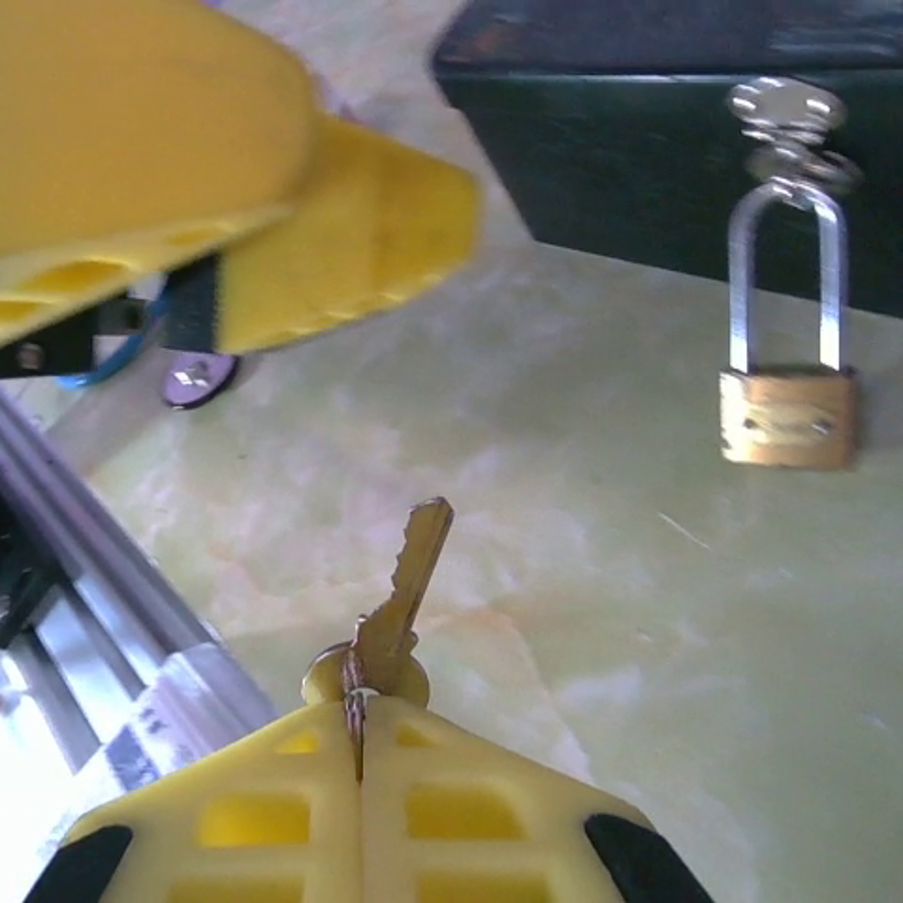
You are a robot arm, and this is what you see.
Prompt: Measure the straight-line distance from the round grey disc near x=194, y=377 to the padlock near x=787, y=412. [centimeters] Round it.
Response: 26 cm

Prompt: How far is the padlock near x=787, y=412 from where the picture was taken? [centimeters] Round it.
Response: 19 cm

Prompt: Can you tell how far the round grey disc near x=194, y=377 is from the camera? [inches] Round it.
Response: 15 in

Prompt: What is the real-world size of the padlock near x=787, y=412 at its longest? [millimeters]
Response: 72 mm

